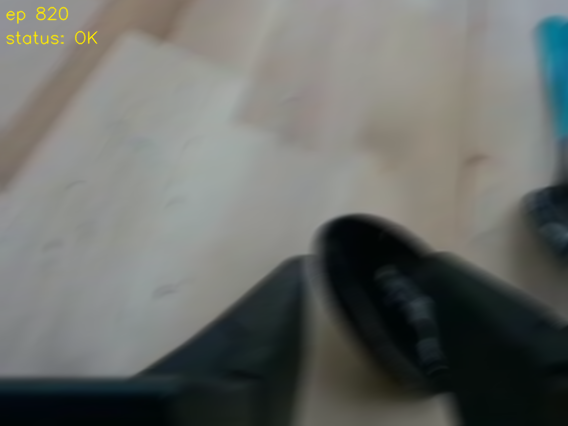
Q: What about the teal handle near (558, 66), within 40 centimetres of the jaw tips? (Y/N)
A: Y
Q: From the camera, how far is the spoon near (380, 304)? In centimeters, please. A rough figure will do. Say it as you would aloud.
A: twelve centimetres
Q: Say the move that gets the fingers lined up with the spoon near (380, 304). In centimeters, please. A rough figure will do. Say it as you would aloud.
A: right zero centimetres, down one centimetre
